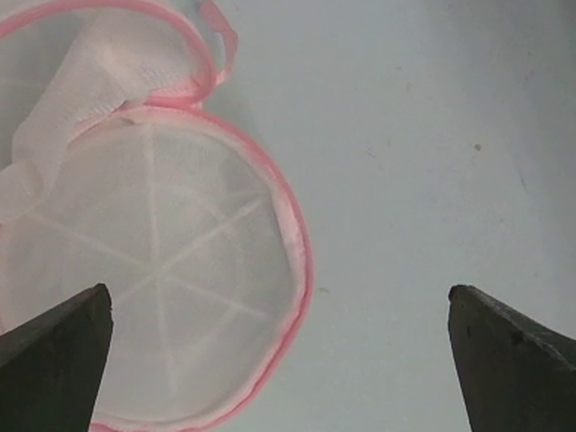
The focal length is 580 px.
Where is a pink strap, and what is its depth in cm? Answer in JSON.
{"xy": [211, 14], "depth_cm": 31.3}
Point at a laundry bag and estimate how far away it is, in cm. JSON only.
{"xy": [14, 147], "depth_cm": 24.5}
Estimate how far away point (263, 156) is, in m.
0.29
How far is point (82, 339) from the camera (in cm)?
13.0
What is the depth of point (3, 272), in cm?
26.3
